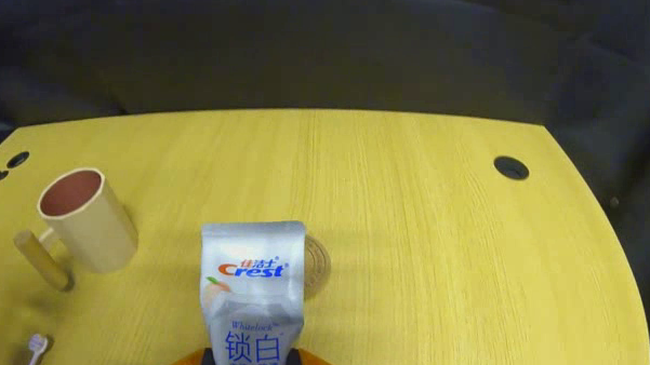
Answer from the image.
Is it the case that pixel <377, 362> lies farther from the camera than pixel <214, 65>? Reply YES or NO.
NO.
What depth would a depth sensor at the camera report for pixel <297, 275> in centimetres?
12.3
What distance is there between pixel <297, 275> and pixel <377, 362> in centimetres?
19.0
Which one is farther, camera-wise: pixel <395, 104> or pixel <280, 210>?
pixel <395, 104>
